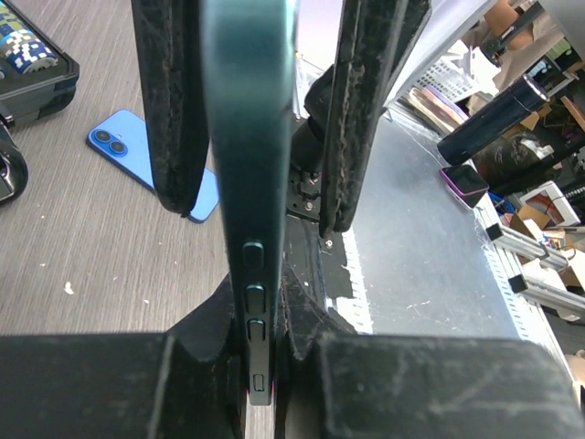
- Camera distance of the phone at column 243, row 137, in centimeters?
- approx. 5.1 cm
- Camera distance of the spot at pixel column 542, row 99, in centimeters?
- approx. 76.2 cm
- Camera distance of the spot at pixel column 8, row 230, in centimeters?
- approx. 29.8 cm
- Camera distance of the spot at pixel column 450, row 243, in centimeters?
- approx. 70.2 cm
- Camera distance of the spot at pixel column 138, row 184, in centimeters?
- approx. 39.4 cm
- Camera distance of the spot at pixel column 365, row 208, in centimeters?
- approx. 60.7 cm
